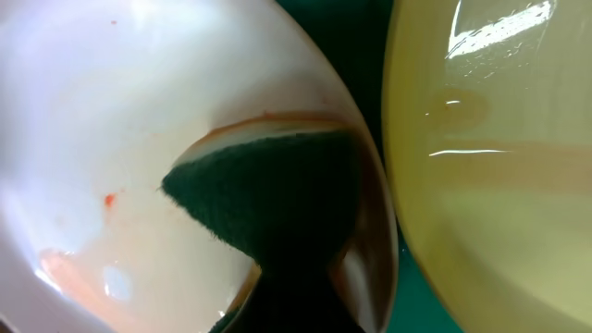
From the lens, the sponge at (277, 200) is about 7.6 centimeters away.
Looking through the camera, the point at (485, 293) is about 9.7 centimeters away.
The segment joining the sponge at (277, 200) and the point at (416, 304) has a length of 7.2 centimeters.
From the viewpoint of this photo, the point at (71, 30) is 10.0 centimeters away.
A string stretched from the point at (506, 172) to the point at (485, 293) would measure 4.3 centimeters.
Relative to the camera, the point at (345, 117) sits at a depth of 8.7 centimeters.
